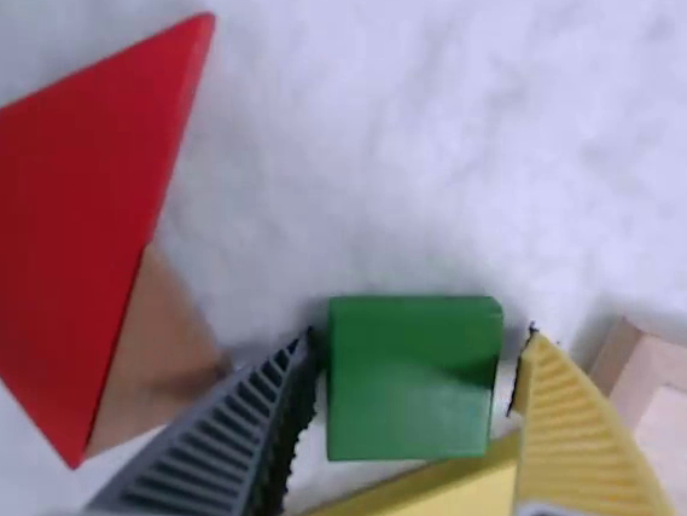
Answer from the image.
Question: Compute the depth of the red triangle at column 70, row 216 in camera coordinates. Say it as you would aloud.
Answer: Ten centimetres

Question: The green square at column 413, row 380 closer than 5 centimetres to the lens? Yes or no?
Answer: No

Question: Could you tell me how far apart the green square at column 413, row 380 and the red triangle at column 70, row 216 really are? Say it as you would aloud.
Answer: Seven centimetres

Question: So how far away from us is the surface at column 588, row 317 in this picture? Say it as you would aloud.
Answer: Twelve centimetres

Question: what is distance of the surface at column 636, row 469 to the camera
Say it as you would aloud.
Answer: Eight centimetres

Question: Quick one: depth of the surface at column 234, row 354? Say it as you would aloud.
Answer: Twelve centimetres

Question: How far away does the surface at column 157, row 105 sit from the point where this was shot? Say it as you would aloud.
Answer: Nine centimetres

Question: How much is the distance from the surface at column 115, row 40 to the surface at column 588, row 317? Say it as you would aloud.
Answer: Eleven centimetres

